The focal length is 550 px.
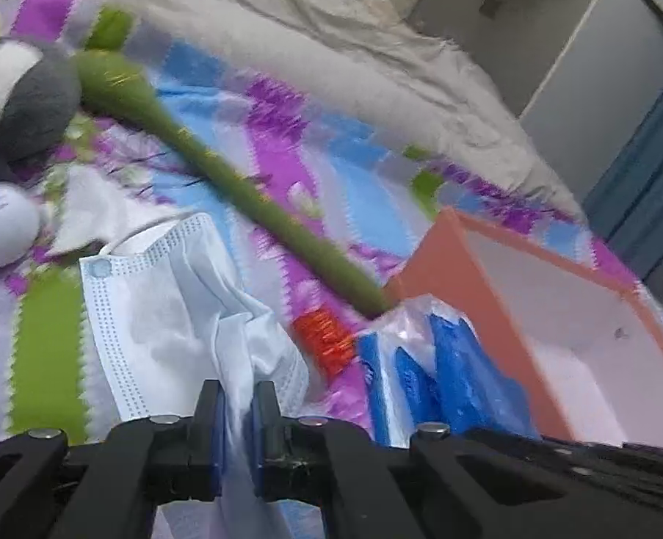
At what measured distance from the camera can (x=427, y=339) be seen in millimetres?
268

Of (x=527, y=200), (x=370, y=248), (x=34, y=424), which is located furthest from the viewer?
(x=527, y=200)

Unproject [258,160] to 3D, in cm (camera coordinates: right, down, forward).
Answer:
(-8.3, -12.6, 62.1)

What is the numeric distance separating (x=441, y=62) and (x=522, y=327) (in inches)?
34.93

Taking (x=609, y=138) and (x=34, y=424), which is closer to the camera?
(x=34, y=424)

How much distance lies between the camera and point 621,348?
63.5 cm

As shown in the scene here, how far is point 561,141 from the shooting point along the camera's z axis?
2234 mm

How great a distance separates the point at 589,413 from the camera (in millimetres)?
595

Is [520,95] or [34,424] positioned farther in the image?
[520,95]

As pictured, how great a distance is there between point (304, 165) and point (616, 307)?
0.45m

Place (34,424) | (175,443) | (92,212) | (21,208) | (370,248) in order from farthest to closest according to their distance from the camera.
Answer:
(370,248) > (92,212) > (21,208) > (34,424) > (175,443)

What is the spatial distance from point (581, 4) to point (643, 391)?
5.952 feet

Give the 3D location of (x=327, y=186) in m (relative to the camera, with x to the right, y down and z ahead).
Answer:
(-0.003, -0.100, 0.661)

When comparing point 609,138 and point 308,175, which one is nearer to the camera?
point 308,175

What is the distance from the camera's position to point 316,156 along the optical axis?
0.70 meters

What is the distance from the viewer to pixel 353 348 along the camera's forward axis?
46.3 centimetres

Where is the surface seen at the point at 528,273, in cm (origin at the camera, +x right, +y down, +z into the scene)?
(21.8, 0.4, 57.9)

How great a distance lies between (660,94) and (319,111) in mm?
2287

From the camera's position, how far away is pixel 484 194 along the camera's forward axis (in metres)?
0.93

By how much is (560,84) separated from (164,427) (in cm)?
227.5

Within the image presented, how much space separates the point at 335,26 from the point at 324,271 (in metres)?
0.74

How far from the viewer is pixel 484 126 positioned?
1.05 metres

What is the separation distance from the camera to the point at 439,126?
34.61 inches
